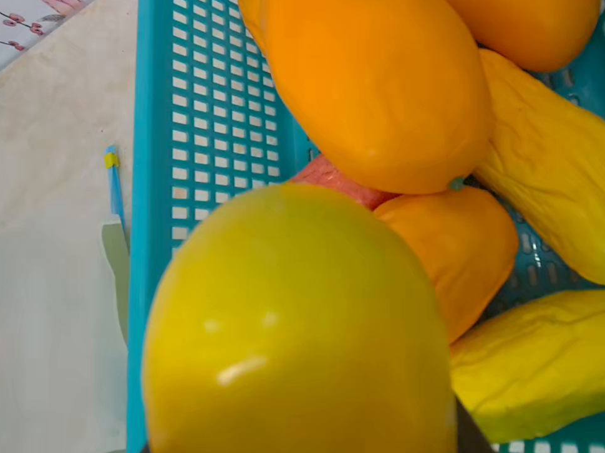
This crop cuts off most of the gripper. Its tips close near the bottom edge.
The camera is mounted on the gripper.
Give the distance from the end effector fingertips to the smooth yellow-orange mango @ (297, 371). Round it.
It measures 2 inches.
